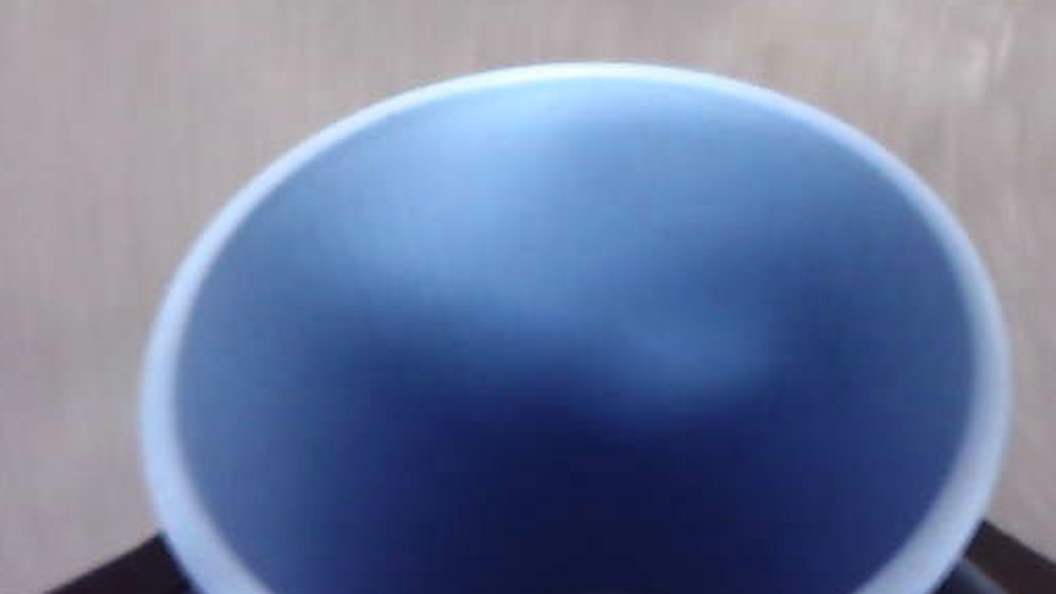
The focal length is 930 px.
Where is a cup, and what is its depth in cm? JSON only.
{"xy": [576, 387], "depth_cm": 13.3}
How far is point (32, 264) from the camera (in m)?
0.157
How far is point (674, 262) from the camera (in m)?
0.118
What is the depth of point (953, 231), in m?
0.086
